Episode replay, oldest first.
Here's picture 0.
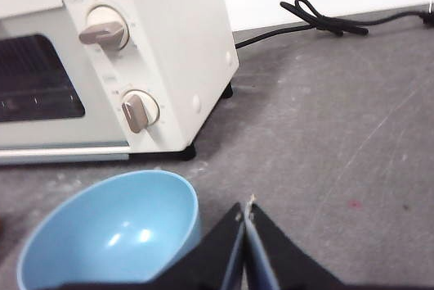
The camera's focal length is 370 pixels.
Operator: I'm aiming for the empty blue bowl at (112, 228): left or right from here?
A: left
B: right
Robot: A
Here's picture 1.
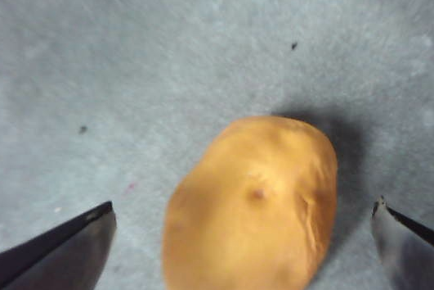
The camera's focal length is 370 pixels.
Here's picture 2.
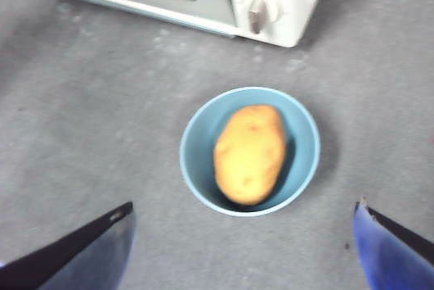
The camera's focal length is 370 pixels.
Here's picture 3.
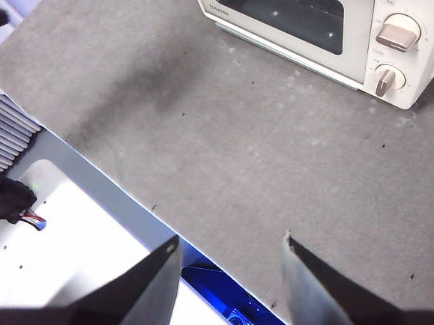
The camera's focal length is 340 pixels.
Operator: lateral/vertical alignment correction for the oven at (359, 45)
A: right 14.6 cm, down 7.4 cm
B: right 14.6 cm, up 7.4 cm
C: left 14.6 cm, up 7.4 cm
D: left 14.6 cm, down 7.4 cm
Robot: B
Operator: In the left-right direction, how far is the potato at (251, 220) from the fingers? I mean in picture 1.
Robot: Right 0.2 cm
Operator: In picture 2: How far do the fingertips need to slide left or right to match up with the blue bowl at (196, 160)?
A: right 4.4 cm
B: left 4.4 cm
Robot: B
